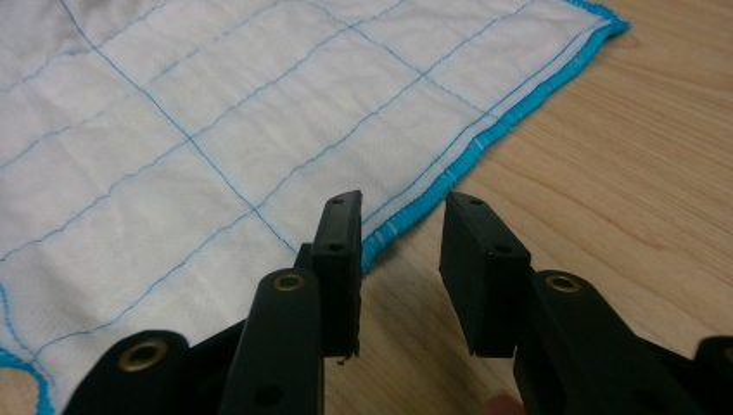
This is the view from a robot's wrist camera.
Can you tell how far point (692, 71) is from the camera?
Along the camera's viewing axis, point (692, 71) is 0.161 metres out.
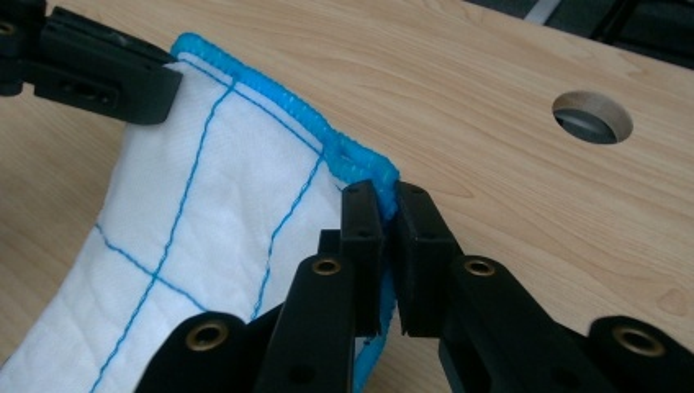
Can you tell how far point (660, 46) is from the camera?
Along the camera's viewing axis, point (660, 46) is 1.208 metres out.
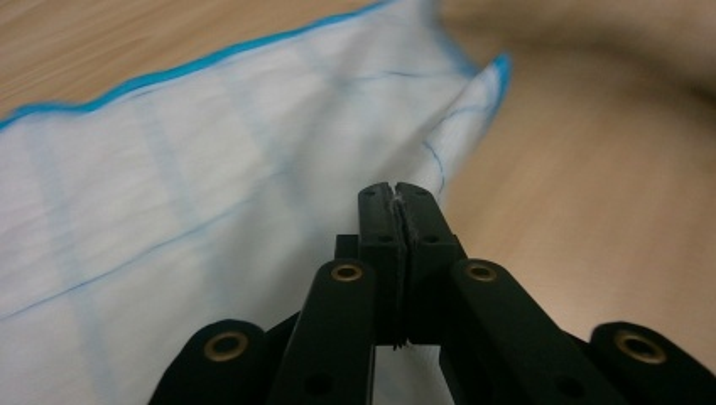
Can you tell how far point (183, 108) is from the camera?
Along the camera's viewing axis, point (183, 108) is 0.187 metres out.
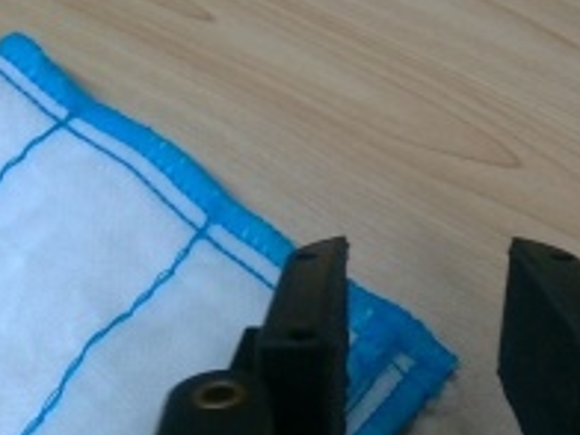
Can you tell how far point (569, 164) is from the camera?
Along the camera's viewing axis, point (569, 164) is 0.160 metres out.
